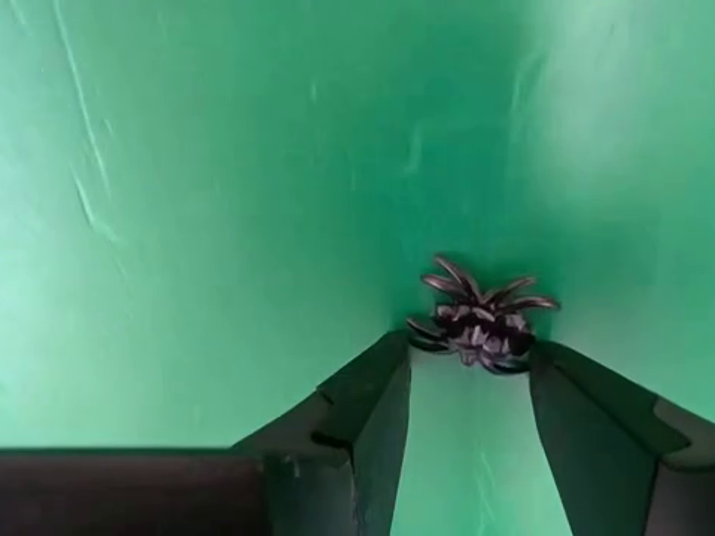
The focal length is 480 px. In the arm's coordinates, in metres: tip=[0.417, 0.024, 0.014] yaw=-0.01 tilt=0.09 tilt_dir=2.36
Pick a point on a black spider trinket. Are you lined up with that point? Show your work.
Black spider trinket: at (478, 323)
Going straight down, the gripper lands at: (476, 351)
Offset right in the picture ≈ 0.000 m
Offset up in the picture ≈ 0.009 m
Picture right, in the arm's axes = (cos(yaw), sin(yaw)) = (cos(-0.01), sin(-0.01)) = (1.000, -0.010)
Picture up, in the arm's axes = (-sin(yaw), cos(yaw)) = (0.010, 1.000)
Move = offset right * picture right + offset up * picture up = 0.000 * (1.000, -0.010) + 0.009 * (0.010, 1.000) = (0.000, 0.009) m
Goal = tip + move = (0.417, 0.024) + (0.000, 0.009) = (0.417, 0.033) m
Length of the move = sqrt(0.000^2 + 0.009^2) = 0.009 m
Lined up (within 0.02 m)? 0.009 < 0.02, so yes
